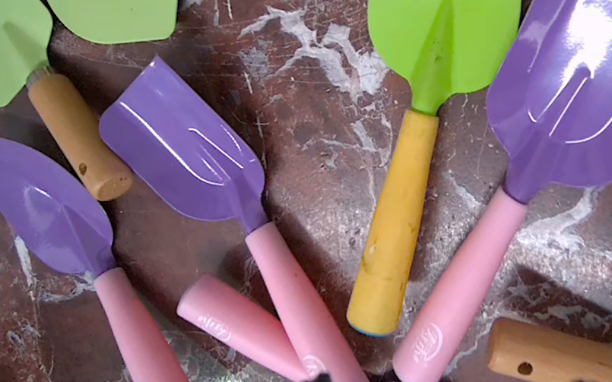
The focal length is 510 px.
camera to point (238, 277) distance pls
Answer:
Estimated at 34.3 centimetres.
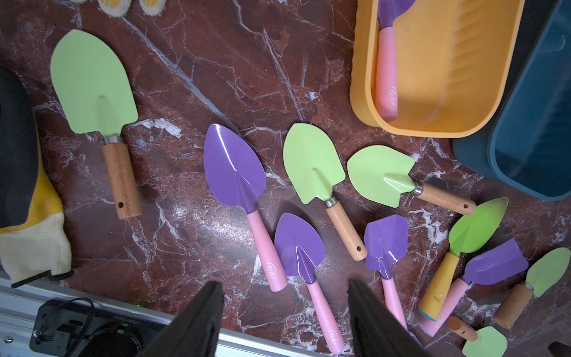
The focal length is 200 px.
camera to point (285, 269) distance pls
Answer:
Estimated at 29.3 centimetres.
